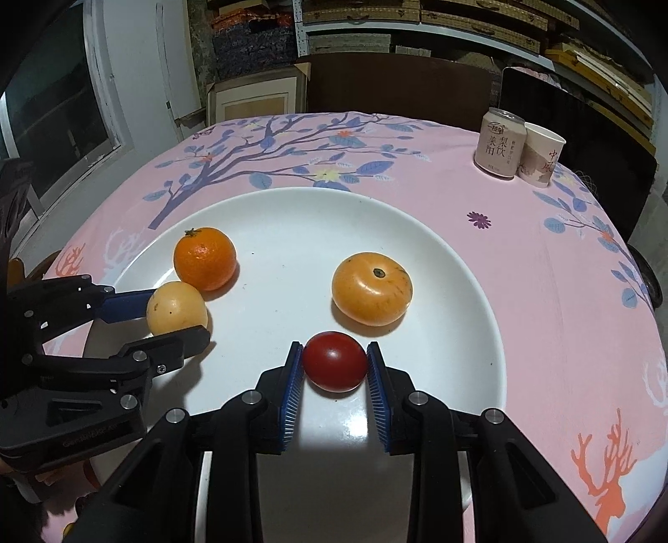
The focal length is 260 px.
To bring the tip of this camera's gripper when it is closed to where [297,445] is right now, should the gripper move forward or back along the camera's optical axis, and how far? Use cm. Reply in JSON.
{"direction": "back", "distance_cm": 1.9}

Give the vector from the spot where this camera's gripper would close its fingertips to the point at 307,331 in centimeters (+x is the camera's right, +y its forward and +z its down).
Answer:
(-1.8, 2.1, -0.9)

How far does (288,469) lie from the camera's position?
10.2 centimetres

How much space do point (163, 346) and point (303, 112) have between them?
4.116 feet

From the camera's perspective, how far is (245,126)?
17.32 inches

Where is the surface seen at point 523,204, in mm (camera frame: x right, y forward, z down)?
(227, 240, -97)

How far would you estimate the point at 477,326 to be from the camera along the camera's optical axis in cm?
11.9

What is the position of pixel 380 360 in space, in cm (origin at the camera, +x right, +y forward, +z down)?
(1.9, 10.6, 3.2)

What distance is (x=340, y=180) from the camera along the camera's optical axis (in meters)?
0.270

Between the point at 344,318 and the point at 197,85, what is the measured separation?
169.1 centimetres

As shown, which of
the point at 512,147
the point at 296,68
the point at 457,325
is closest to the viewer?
the point at 457,325

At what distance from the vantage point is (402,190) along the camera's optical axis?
253 mm

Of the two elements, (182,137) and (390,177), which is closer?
(390,177)

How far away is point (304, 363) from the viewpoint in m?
0.118

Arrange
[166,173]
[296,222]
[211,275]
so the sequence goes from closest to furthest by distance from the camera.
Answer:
[211,275] → [296,222] → [166,173]

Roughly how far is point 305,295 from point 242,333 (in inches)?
1.86

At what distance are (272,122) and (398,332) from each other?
1.596 ft

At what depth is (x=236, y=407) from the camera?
7.4 centimetres

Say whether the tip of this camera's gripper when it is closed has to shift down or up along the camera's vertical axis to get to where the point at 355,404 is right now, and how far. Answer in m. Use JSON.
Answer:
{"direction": "down", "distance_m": 0.025}

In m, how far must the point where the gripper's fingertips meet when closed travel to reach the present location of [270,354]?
0.041

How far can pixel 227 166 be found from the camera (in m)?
0.317

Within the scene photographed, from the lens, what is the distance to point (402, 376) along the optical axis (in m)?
0.094

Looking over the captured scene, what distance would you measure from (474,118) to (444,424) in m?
1.235

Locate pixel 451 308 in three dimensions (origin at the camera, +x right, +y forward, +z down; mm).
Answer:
(66, 136, 13)

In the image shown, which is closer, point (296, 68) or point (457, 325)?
point (457, 325)

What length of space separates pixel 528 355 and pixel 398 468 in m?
0.114

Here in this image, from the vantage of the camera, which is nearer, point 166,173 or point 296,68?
point 166,173
